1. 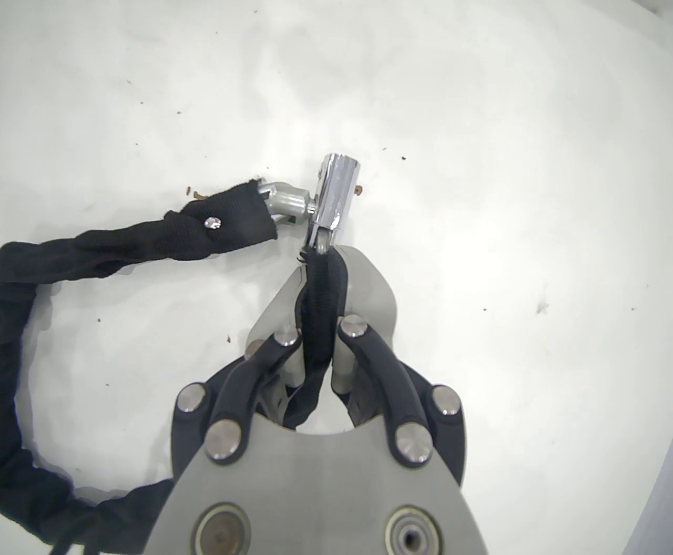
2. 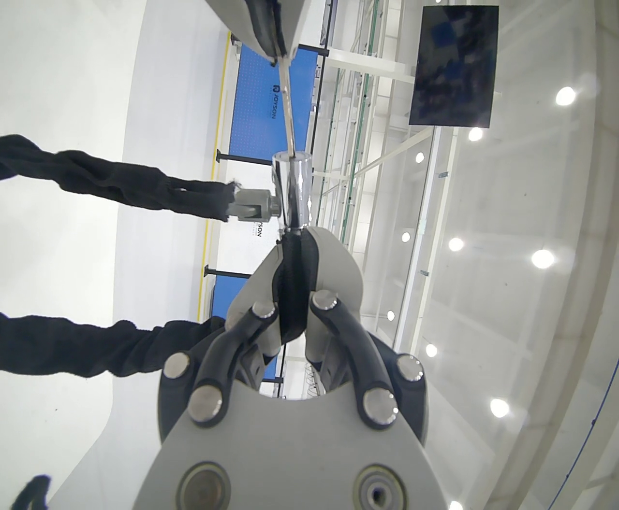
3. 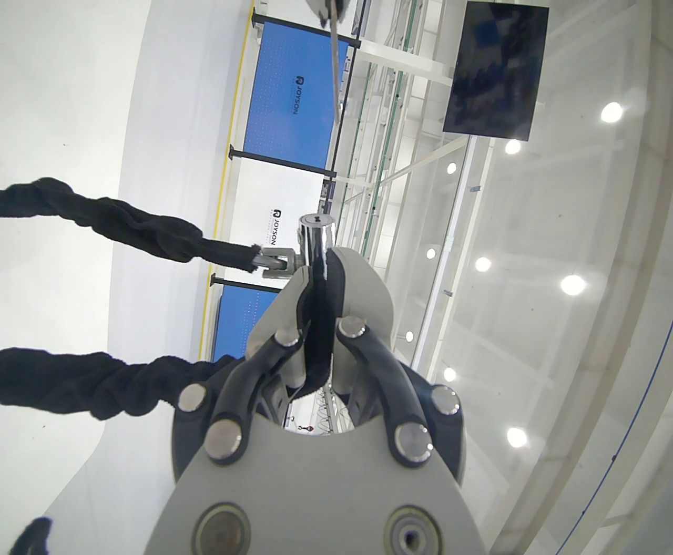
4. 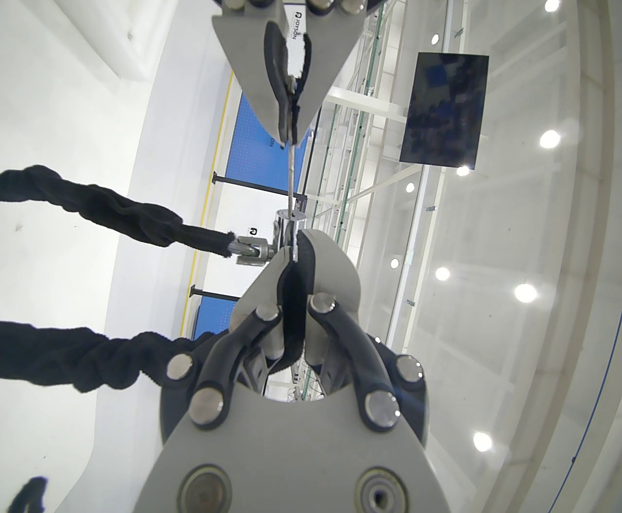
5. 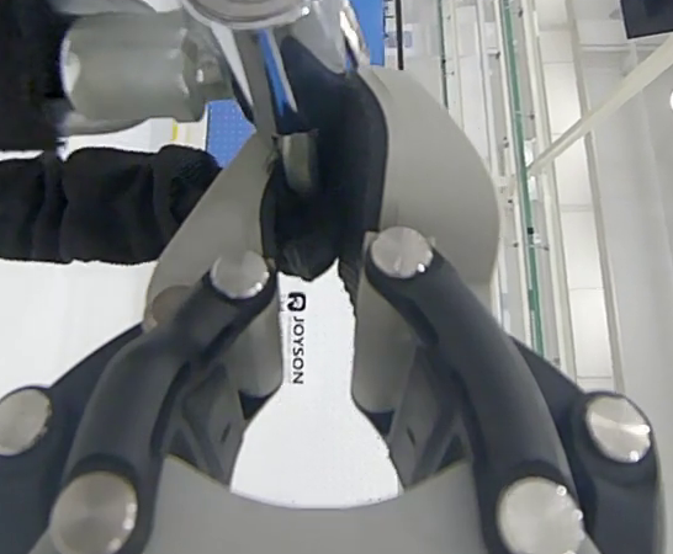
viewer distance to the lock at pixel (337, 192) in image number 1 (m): 0.11
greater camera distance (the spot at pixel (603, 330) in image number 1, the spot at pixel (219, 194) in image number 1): spot at pixel (603, 330) in image number 1
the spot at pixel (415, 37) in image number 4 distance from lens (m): 3.76
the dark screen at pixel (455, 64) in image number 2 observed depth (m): 2.44
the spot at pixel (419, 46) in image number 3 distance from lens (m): 3.50
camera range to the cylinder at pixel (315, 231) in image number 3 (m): 0.11
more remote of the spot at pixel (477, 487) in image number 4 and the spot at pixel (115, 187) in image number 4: spot at pixel (477, 487) in image number 4
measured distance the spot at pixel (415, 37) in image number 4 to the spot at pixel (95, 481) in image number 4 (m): 6.51
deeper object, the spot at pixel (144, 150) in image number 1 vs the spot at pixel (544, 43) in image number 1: spot at pixel (544, 43) in image number 1
